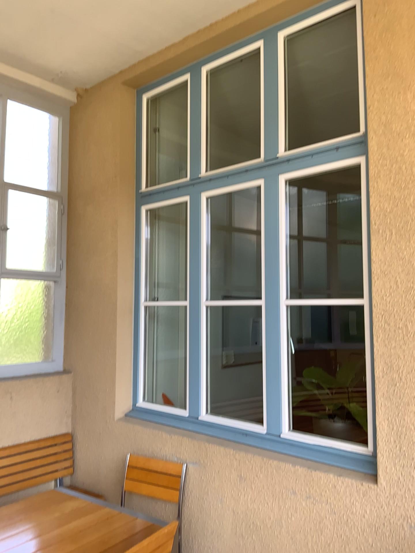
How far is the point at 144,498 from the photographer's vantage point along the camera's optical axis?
9.95ft

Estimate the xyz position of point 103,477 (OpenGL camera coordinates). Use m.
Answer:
(-0.75, -1.52, -3.38)

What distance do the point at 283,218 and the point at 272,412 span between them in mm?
1145

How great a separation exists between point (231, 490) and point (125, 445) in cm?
94

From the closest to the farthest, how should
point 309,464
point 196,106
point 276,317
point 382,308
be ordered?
point 382,308
point 309,464
point 276,317
point 196,106

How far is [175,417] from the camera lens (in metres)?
3.08

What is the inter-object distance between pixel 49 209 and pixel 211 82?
1771 millimetres

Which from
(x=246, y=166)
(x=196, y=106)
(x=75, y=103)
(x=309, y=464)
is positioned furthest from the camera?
(x=75, y=103)

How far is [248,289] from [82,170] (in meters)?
2.10

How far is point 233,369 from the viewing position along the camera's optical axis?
4613 millimetres

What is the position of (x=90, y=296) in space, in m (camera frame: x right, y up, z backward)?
(-0.91, -0.20, -3.62)

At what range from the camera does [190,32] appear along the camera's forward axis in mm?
3029

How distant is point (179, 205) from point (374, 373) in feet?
7.14

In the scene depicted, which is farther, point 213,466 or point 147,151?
point 147,151

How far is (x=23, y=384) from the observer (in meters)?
3.40

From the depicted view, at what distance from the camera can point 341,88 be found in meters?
3.68

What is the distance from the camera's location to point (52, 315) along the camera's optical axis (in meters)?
3.88

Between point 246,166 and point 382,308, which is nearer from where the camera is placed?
point 382,308

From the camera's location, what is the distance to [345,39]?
9.98 ft

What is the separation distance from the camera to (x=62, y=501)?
243cm

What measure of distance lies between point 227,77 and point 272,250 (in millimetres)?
1656

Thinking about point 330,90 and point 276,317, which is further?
point 330,90

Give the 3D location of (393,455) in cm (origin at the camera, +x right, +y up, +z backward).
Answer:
(83, -82, -205)
